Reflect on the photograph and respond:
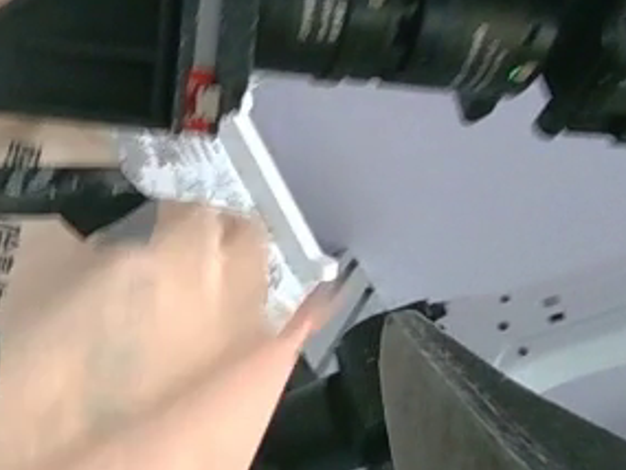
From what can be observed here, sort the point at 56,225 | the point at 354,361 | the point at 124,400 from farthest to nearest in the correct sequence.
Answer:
the point at 354,361 → the point at 56,225 → the point at 124,400

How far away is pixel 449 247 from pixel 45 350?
2.269 feet

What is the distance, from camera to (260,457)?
0.610m

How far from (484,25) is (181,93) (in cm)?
10.3

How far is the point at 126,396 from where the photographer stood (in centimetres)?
24.6

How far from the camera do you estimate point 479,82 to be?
32.7 cm

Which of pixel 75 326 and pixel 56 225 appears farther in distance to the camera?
pixel 56 225

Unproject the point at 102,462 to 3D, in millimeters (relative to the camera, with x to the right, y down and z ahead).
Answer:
(-50, 53, 220)

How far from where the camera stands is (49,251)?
274 millimetres

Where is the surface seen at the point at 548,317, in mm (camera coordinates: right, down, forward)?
(131, 46, 558)

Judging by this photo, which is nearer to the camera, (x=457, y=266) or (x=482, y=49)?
(x=482, y=49)

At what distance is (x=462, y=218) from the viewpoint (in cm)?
89.4

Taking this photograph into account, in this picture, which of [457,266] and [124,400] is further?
[457,266]

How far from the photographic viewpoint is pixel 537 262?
88.4cm

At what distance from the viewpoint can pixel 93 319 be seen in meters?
0.256

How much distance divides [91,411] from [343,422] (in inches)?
14.77

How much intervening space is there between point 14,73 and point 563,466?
0.796ft

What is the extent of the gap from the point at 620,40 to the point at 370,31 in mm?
83

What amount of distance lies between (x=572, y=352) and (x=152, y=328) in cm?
34.1

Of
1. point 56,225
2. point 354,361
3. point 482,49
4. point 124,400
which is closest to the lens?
point 124,400

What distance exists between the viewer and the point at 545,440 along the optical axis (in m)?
0.093

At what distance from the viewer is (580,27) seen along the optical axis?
32.3 cm

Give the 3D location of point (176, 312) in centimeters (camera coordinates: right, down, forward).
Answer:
(-4.0, 2.3, 27.4)
